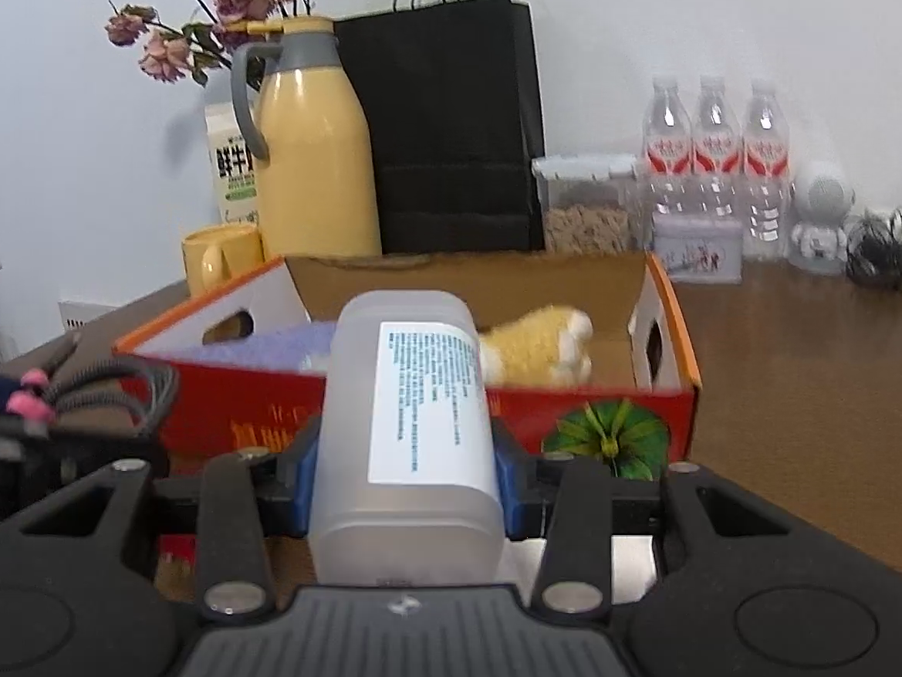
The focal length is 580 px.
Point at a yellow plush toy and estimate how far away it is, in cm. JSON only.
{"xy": [545, 346], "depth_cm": 31.5}
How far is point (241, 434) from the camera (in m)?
0.304
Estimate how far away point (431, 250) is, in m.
0.713
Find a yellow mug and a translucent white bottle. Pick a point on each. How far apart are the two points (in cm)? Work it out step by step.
Yellow mug: at (221, 262), depth ≈ 59.4 cm
Translucent white bottle: at (410, 431), depth ≈ 10.9 cm
Gap across the image ≈ 20.9 cm
Depth gap = 59.4 - 10.9 = 48.5 cm
Total distance = sqrt(gap across the image^2 + depth gap^2) = sqrt(20.9^2 + 48.5^2) = 52.8 cm
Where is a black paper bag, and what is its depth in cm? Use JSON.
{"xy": [452, 123], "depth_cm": 65.9}
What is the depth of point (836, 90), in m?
0.536
